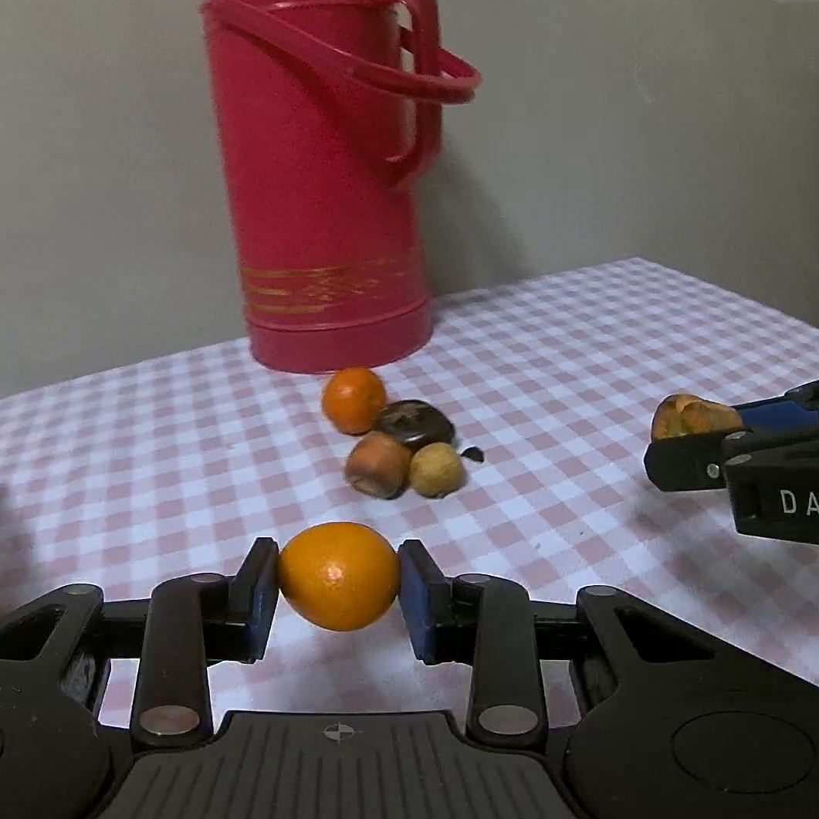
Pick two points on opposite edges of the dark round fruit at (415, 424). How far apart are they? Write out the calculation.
Physical size ≈ 3.9 cm
Opposite edges: (386, 407), (448, 443)
Apparent size = √((448 − 386)² + (443 − 407)²) = 72 px
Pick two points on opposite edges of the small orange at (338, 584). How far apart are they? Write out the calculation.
Physical size ≈ 2.8 cm
Opposite edges: (338, 522), (338, 631)
Apparent size = 631 − 522 = 109 px
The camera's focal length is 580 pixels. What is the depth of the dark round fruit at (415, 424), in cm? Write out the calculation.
Distance = focal length × physical size / apparent size = 580 × 3.9 / 72 = 31.4 cm
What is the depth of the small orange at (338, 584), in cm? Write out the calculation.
Distance = focal length × physical size / apparent size = 580 × 2.8 / 109 = 14.9 cm
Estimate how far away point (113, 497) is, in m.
0.315
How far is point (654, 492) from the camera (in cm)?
26.0
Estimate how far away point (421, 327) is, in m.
0.445
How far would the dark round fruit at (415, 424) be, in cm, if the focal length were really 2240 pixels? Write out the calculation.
Distance = focal length × physical size / apparent size = 2240 × 3.9 / 72 = 121.3 cm
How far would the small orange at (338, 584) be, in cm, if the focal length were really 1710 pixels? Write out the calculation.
Distance = focal length × physical size / apparent size = 1710 × 2.8 / 109 = 43.9 cm
